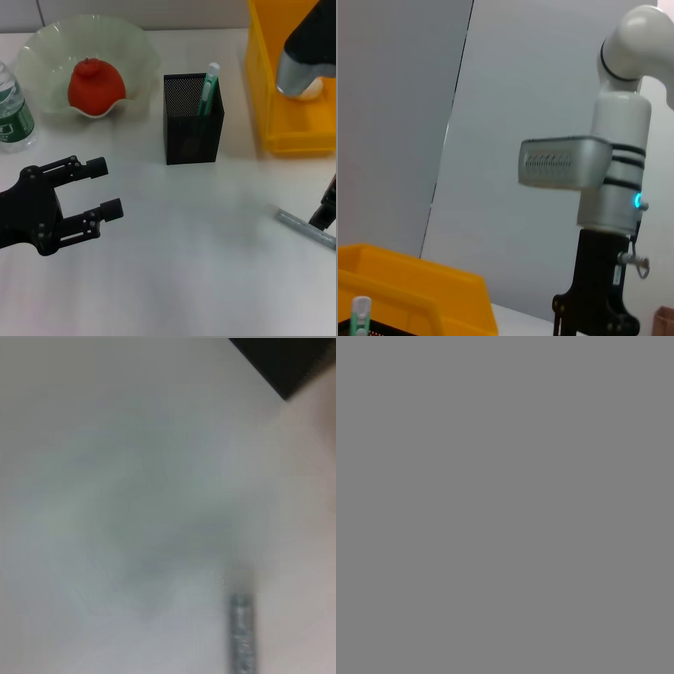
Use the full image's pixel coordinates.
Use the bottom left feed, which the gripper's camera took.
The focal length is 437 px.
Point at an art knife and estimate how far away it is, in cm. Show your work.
Position in the image: (242, 635)
Edge pixels: (230, 627), (254, 626)
Span in the image = √((254 − 230)² + (627 − 626)²) = 24 px
Actual span ≈ 1.4 cm
Distance from the camera = focal length × actual span ÷ span in the image = 437 × 1.4 ÷ 24 = 25.5 cm
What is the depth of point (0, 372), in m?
0.27
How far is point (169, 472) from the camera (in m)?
0.26
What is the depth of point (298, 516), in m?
0.25
